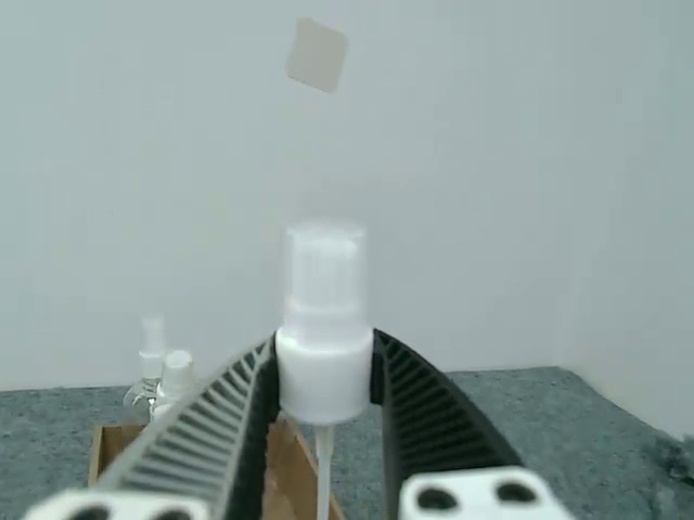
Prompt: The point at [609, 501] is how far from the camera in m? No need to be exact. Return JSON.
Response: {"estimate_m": 0.50}

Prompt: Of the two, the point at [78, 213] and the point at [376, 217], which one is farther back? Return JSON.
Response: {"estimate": "point at [376, 217]"}

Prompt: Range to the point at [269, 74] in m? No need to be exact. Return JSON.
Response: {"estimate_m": 0.47}

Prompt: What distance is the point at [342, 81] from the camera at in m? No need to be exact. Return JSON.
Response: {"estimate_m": 0.51}

